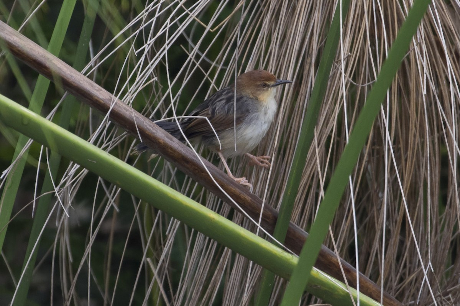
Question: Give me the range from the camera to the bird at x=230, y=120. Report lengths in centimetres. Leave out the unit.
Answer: 46.7

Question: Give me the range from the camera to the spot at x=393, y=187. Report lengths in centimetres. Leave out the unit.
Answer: 39.5

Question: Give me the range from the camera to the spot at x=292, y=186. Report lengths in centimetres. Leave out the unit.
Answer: 30.6

